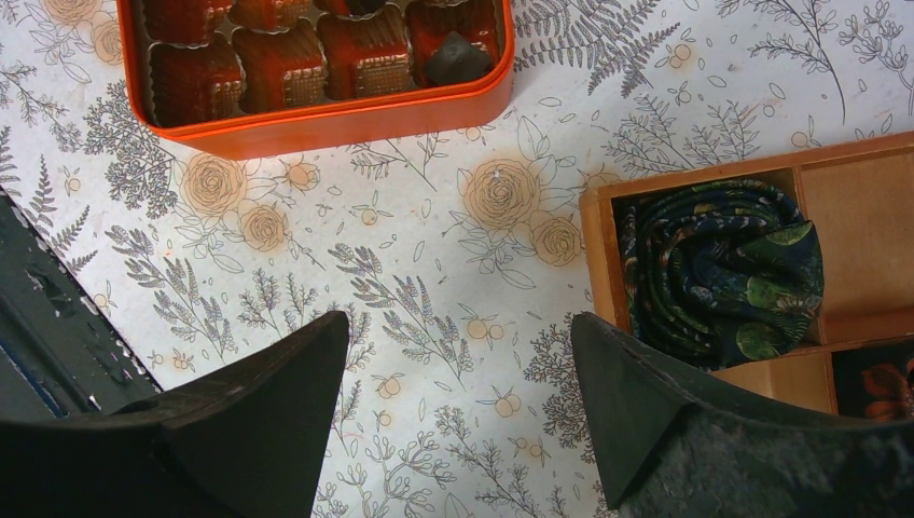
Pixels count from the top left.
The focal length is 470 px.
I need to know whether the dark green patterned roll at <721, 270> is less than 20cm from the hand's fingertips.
Yes.

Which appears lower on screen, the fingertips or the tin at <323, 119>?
The fingertips.

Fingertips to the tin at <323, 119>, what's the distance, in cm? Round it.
13

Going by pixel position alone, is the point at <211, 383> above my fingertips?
No.

